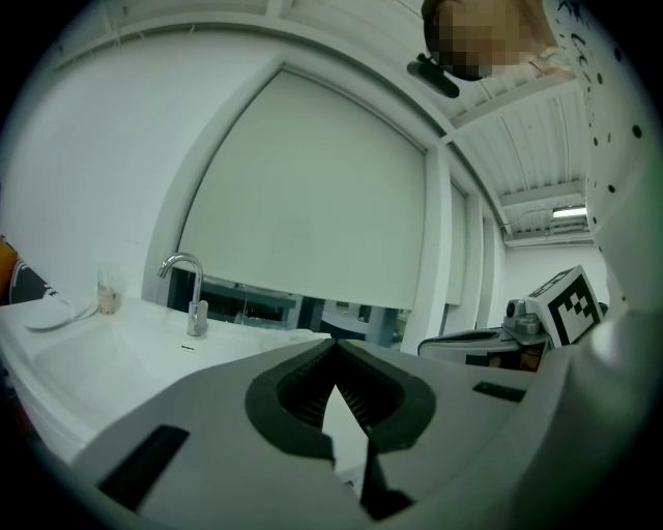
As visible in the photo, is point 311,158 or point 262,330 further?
point 311,158

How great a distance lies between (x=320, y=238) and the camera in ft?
2.677

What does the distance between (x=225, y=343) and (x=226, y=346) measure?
1.4 centimetres

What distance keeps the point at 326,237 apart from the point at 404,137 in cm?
132.5

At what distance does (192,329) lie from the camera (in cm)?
36.4

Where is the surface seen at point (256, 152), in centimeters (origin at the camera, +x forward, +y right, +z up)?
(67.2, -38.8, 58.0)

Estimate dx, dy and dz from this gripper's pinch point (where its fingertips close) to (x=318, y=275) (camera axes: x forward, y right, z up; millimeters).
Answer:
(700, -72, -12)

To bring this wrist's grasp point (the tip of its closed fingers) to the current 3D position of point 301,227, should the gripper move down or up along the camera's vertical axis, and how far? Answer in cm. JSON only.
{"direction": "up", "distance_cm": 23.8}

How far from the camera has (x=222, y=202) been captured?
0.618 metres

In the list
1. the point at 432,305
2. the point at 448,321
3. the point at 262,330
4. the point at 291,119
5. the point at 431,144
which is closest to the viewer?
the point at 262,330

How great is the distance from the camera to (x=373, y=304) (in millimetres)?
958

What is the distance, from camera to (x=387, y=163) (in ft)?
3.419

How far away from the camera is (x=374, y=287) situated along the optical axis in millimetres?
961

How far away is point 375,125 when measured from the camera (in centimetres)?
101.3

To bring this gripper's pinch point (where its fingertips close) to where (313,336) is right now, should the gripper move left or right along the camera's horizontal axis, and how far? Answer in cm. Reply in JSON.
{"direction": "left", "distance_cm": 6.7}

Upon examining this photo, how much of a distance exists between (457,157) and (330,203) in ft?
5.830

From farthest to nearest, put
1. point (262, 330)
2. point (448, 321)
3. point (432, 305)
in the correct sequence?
1. point (448, 321)
2. point (432, 305)
3. point (262, 330)

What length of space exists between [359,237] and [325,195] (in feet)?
1.037

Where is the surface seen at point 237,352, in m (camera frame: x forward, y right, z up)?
(0.408, -0.290, -0.279)

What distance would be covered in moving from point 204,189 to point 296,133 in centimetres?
60.6

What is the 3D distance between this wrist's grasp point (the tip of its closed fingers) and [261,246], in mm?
687

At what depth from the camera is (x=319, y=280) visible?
0.813 metres

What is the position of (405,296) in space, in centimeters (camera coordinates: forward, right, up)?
(108.7, 55.7, -24.8)

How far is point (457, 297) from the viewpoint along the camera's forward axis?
1.485 metres

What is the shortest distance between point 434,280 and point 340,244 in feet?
2.544

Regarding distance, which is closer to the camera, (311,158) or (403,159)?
(311,158)

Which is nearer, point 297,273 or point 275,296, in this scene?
point 297,273
